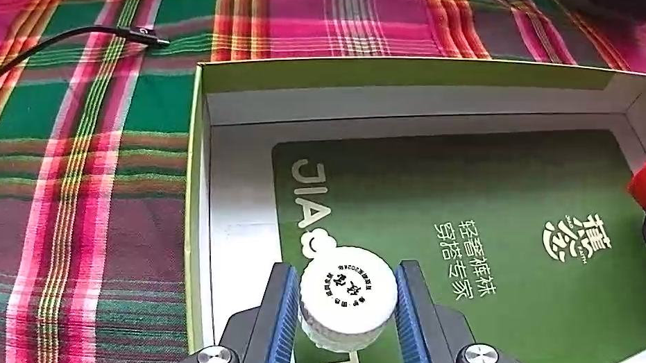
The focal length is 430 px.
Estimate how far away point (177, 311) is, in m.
0.129
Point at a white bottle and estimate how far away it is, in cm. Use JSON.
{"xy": [347, 308], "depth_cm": 10.8}
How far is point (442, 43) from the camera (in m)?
0.238
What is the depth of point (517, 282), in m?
0.151
